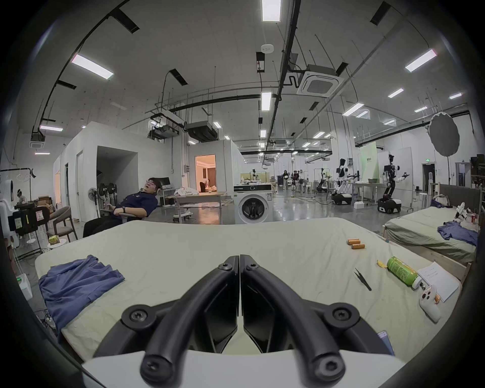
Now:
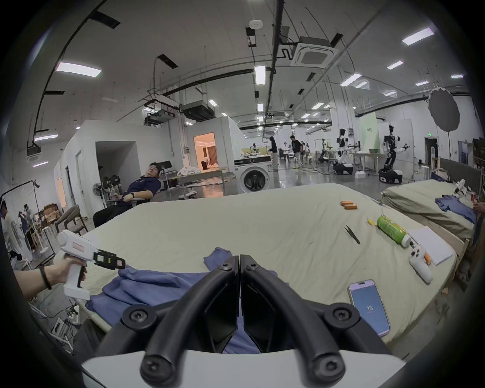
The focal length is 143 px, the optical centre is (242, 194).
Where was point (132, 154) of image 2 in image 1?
[132, 165]
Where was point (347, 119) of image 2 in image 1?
[347, 149]
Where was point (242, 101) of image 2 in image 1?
[246, 126]
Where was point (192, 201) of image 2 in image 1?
[187, 226]
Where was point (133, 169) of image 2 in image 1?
[131, 180]
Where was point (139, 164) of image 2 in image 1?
[137, 176]
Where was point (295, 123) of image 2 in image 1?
[295, 152]
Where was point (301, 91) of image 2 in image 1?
[303, 120]
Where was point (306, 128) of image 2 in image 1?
[305, 157]
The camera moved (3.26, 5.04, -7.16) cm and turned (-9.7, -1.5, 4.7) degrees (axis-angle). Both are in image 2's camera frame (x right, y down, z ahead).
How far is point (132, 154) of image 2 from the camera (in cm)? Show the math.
Same point in image 1: (132, 165)
Lens distortion: too large to triangulate
Depth by eye ≈ 465.8 cm
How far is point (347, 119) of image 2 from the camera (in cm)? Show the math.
Same point in image 1: (347, 149)
Lens distortion: too large to triangulate
Depth by eye ≈ 506.2 cm
